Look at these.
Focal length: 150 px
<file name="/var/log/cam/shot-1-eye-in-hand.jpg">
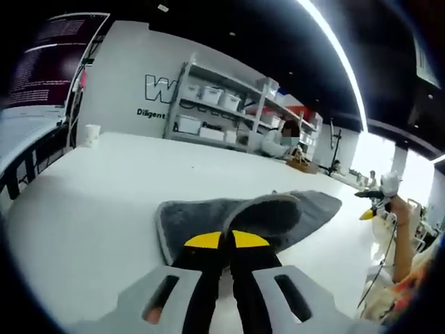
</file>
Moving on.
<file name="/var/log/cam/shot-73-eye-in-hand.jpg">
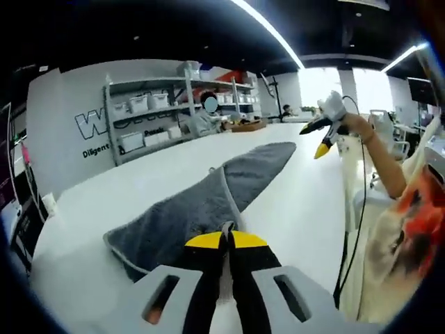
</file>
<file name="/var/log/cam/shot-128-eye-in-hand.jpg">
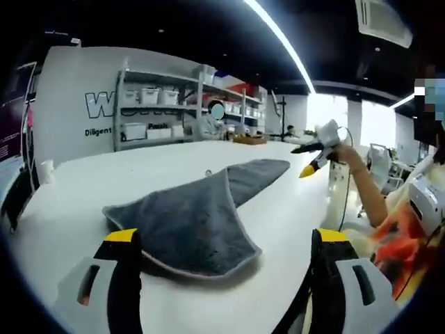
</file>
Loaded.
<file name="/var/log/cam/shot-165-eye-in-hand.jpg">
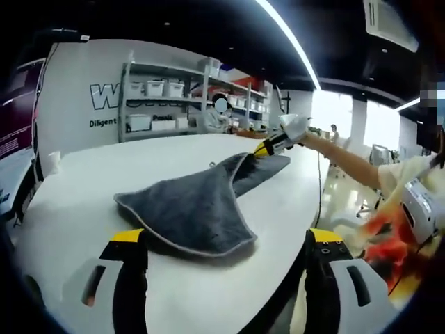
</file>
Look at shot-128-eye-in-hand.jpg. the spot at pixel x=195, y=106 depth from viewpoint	268 cm
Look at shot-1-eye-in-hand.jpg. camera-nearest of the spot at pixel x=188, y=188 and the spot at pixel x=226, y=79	the spot at pixel x=188, y=188
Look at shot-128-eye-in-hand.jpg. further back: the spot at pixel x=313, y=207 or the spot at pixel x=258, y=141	the spot at pixel x=258, y=141
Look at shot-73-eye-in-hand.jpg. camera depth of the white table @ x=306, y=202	24 cm
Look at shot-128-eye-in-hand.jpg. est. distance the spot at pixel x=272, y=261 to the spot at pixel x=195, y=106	291 cm
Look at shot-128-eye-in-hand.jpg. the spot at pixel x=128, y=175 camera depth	45 cm
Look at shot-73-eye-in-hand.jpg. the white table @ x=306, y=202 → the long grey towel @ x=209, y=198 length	19 cm
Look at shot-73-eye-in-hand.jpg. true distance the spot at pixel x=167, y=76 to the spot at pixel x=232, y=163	323 cm
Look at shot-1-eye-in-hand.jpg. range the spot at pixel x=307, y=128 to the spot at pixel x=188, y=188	472 cm
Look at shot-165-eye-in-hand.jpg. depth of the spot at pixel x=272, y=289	13 cm
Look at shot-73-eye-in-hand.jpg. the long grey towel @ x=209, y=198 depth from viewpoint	30 cm
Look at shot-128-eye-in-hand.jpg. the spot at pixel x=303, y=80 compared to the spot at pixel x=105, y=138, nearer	the spot at pixel x=105, y=138
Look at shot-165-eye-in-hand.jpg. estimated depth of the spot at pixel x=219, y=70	281 cm
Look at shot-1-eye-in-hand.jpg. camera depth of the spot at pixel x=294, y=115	325 cm
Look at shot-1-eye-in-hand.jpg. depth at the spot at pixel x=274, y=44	188 cm
